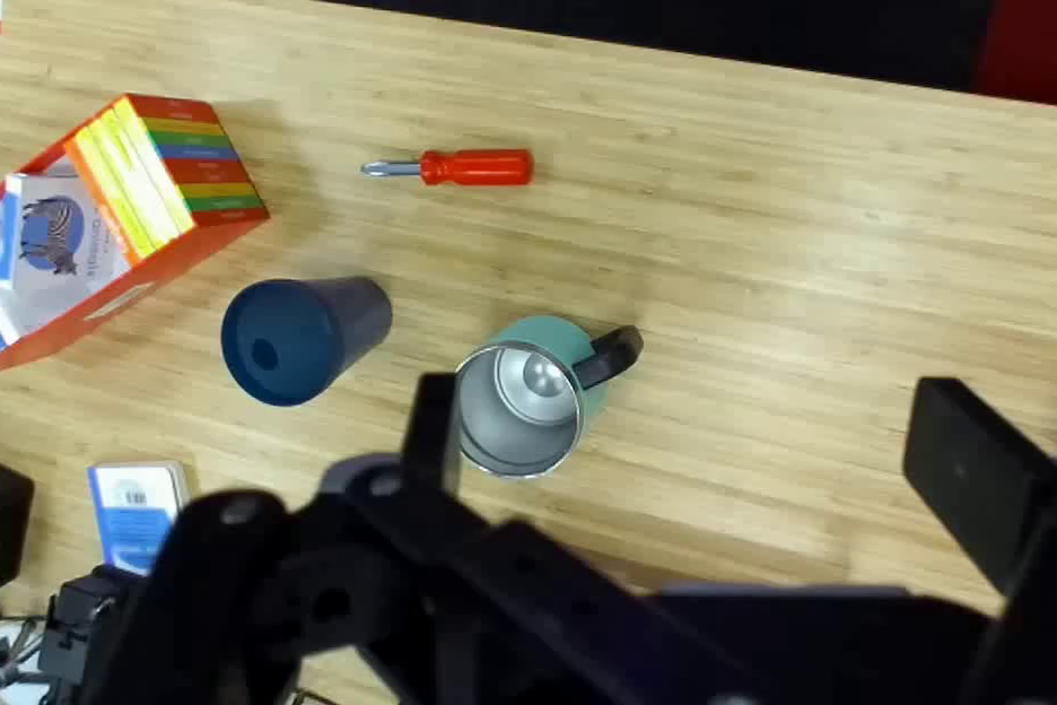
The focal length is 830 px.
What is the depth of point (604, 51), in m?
0.58
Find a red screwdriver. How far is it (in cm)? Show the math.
Position in the image: (479, 168)
Opposite edges: (361, 167), (532, 167)
Size in the image = 532 - 361 = 171 px
Physical size ≈ 13.3 cm
Distance from the camera = focal length × physical size / size in the image = 830 × 13.3 / 171 = 64.6 cm
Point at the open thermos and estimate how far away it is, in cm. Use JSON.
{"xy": [535, 400], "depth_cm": 58.7}
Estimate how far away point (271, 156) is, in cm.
66.2
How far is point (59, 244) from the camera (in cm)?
64.9
